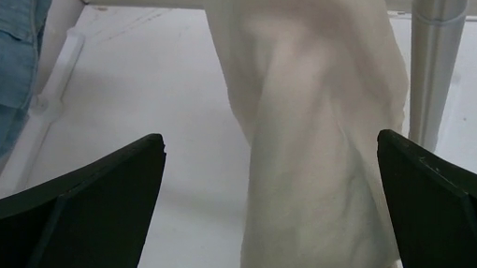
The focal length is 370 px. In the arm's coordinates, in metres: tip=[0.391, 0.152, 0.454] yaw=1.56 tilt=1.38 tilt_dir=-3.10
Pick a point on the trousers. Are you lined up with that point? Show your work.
Trousers: pixel (310, 127)
Going straight down, the gripper lands at: (270, 139)
Error right in the image ≈ 0.016 m
Error up in the image ≈ 0.004 m
Image right, in the arm's axes = (cos(yaw), sin(yaw)) = (cos(1.56), sin(1.56)) = (0.011, 1.000)
Image up, in the arm's axes = (-sin(yaw), cos(yaw)) = (-1.000, 0.011)
Move = error right × image right + error up × image up = 0.016 × (0.011, 1.000) + 0.004 × (-1.000, 0.011) = (-0.004, 0.016) m
Target = tip + move = (0.391, 0.152) + (-0.004, 0.016) = (0.387, 0.168) m
Distance to move = √((-0.004)² + 0.016²) = 0.016 m
Lined up (within 0.02 m)? 0.016 < 0.02, so yes
